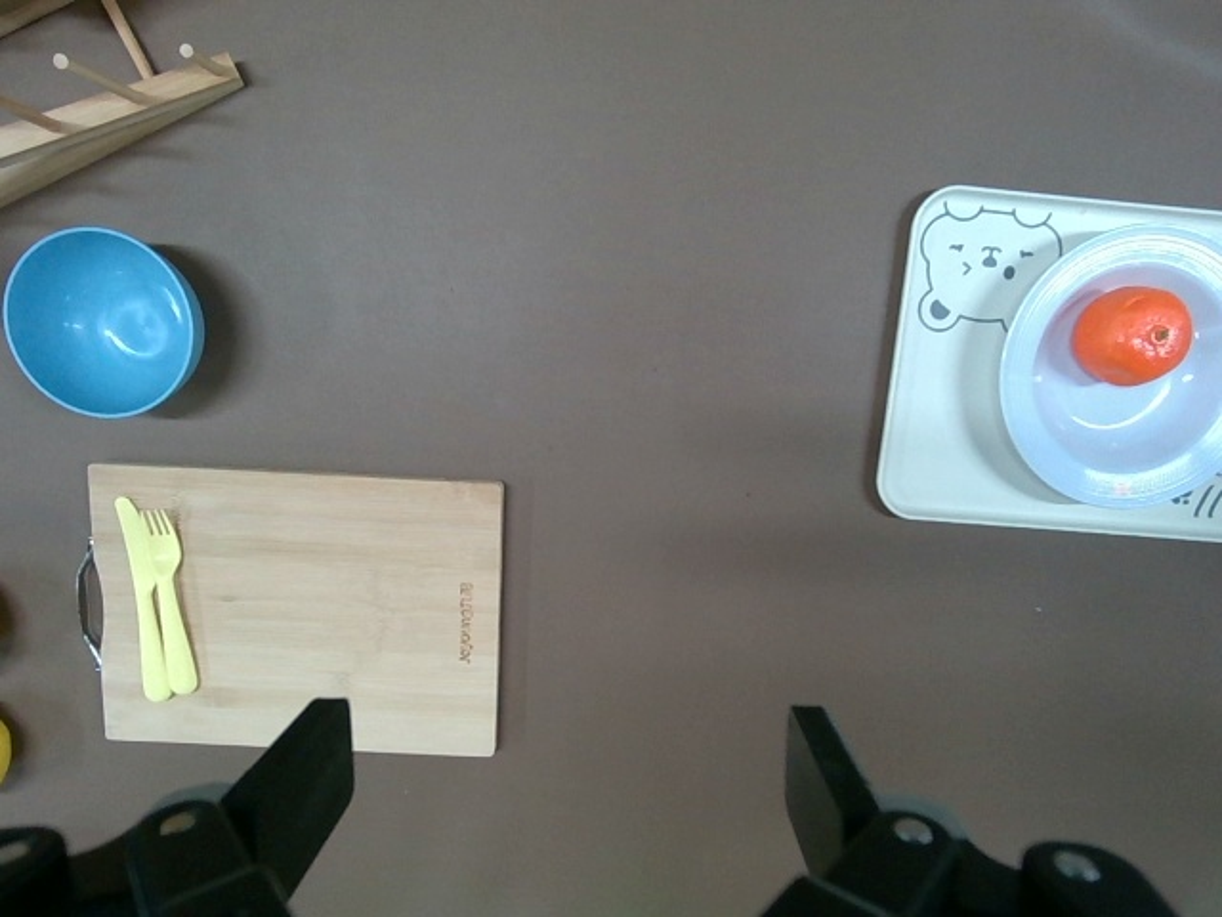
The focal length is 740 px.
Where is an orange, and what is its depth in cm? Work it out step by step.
Position in the image: (1135, 333)
Edges: (1132, 287), (1132, 384)
Apparent size = 384 - 287 = 97 px
Real size ≈ 7.3 cm
Distance = focal length · real size / apparent size = 740 · 7.3 / 97 = 55.7 cm
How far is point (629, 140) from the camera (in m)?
0.568
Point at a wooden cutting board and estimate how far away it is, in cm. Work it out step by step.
Position in the image: (350, 587)
Edges: (104, 602), (497, 619)
Apparent size = √((497 - 104)² + (619 - 602)²) = 393 px
Real size ≈ 32.4 cm
Distance = focal length · real size / apparent size = 740 · 32.4 / 393 = 61.0 cm
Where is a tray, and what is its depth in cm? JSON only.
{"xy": [982, 243], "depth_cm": 58.7}
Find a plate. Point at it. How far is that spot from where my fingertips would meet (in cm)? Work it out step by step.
Where the fingertips would meet: at (570, 746), depth ≈ 16.4 cm
Plate: at (1117, 447), depth ≈ 61.5 cm
Forward = object depth - fingertip depth = 61.5 - 16.4 = 45.1 cm
Right of the fingertips ≈ 43.0 cm
Down from the fingertips ≈ -7.8 cm
Distance = √(forward² + right² + down²) = √(45.1² + 43.0² + (-7.8)²) = 62.8 cm
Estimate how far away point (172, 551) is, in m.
0.594
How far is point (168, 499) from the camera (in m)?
0.591
